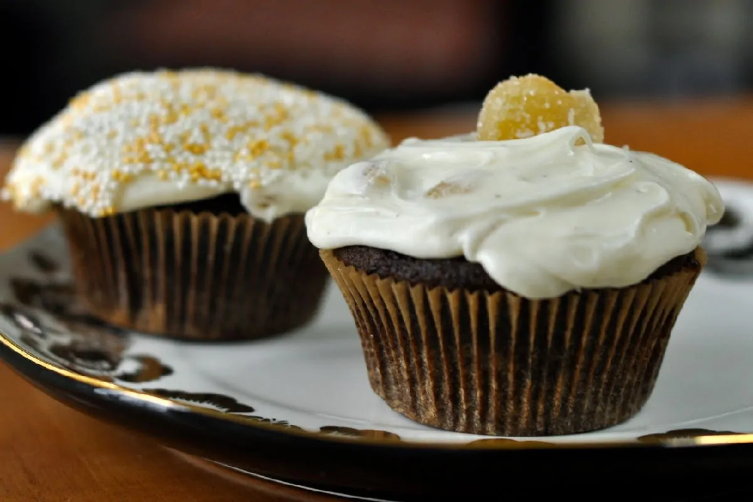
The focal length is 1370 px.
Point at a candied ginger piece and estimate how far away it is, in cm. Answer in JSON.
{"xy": [536, 110], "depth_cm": 26.0}
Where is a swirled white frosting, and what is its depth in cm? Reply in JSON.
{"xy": [523, 208], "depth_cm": 23.6}
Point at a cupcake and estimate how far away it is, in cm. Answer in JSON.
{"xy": [516, 268], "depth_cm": 23.0}
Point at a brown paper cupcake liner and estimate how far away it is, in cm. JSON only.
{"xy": [513, 351], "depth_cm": 24.5}
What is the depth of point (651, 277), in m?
0.242
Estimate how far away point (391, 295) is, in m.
0.250
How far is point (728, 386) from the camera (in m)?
0.266
